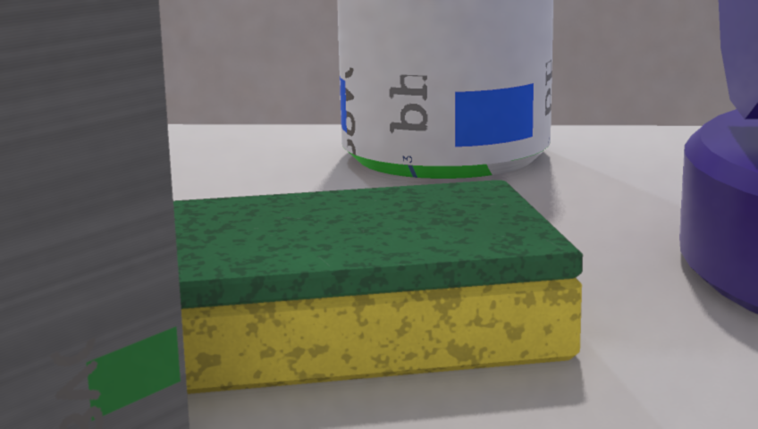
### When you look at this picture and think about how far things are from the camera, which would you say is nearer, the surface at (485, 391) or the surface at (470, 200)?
The surface at (485, 391) is nearer.

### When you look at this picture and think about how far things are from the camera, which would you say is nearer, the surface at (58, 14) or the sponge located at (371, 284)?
The surface at (58, 14) is nearer.

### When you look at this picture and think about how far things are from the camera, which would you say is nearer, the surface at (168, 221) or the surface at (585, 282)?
The surface at (168, 221) is nearer.

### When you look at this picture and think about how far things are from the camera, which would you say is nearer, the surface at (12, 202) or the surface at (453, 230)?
The surface at (12, 202) is nearer.

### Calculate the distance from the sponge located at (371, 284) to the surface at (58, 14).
My estimate is 0.092 m.

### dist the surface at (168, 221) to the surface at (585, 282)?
That's roughly 0.137 m.

